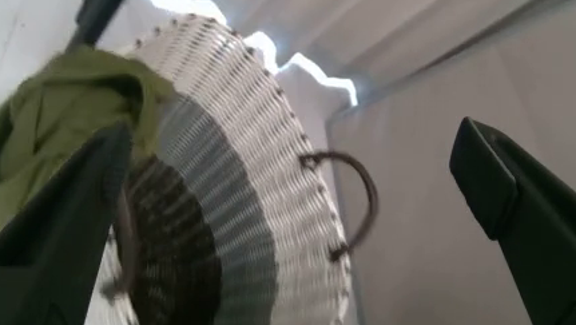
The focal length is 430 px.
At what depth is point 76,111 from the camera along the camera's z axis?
13.35 inches

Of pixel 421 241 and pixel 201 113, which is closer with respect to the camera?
pixel 201 113

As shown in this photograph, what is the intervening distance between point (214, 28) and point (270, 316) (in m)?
0.421

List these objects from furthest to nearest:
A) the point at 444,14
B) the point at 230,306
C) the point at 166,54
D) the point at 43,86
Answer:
the point at 444,14, the point at 230,306, the point at 166,54, the point at 43,86

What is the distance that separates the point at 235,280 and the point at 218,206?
5.06 inches

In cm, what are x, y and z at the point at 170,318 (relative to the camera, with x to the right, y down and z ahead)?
(-20.4, 27.0, 74.2)

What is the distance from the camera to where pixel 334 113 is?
1489 mm

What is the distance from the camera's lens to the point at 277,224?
67.2cm

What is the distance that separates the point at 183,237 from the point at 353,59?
2.907 feet

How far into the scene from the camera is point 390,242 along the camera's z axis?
1178mm

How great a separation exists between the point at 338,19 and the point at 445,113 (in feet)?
1.311

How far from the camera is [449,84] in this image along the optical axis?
1.199 meters

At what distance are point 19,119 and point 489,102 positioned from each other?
1.064m

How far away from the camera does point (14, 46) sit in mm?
819

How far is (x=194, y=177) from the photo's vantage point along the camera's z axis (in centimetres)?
77.3

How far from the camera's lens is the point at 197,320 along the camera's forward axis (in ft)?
2.437

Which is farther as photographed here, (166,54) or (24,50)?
(24,50)

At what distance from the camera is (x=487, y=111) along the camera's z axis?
1.105 metres

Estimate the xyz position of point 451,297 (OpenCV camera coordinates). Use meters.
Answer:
(0.377, 0.314, 1.040)

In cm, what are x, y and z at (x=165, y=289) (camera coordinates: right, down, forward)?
(-22.0, 22.6, 76.4)

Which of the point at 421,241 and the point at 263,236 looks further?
the point at 421,241

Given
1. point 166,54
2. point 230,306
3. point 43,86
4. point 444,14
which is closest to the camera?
point 43,86

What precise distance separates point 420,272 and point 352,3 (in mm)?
734
